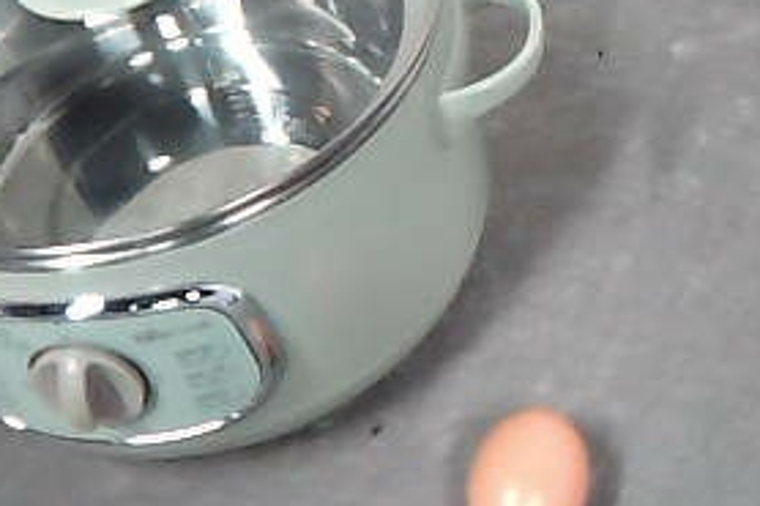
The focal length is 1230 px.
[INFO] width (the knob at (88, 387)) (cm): 3.8
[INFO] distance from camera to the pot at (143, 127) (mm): 551
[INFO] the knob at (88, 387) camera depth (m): 0.409
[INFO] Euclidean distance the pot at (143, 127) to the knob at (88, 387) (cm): 17.7
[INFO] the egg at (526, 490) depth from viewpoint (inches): 16.8
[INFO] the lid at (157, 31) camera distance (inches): 20.8
